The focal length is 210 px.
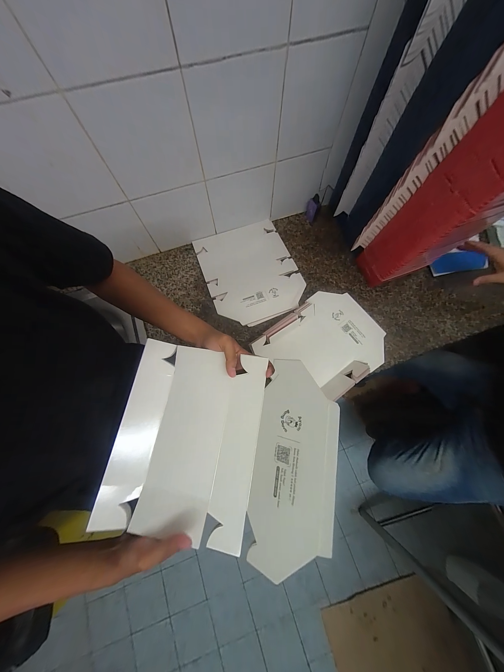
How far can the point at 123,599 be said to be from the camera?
1110 millimetres

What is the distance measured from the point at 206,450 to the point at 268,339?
33.9 cm

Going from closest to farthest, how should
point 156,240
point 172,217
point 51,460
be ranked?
1. point 51,460
2. point 172,217
3. point 156,240

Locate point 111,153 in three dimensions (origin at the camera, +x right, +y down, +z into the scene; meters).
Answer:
(-0.296, -0.384, 0.450)

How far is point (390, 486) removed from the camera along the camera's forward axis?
0.733 metres

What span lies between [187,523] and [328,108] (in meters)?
0.918

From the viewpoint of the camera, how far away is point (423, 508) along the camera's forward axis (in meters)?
1.079

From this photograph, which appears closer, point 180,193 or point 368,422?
point 180,193

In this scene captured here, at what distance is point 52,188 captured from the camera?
1.533 ft

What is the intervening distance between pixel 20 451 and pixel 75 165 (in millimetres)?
540

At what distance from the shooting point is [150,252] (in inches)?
28.14

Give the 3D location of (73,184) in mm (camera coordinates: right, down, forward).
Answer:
(-395, -336, 475)

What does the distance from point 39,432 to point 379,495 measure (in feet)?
5.150

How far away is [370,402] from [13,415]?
154.4 centimetres

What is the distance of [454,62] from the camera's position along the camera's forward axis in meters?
0.376

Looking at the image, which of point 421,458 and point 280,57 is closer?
point 280,57

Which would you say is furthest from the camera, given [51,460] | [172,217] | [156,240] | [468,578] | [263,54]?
[468,578]

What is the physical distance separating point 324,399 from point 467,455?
77.0cm

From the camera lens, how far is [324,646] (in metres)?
1.044

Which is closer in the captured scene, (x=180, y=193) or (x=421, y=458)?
(x=180, y=193)

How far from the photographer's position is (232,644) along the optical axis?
1.054 meters

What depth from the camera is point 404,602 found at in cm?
108.3

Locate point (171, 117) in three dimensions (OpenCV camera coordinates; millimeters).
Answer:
(-162, -439, 431)
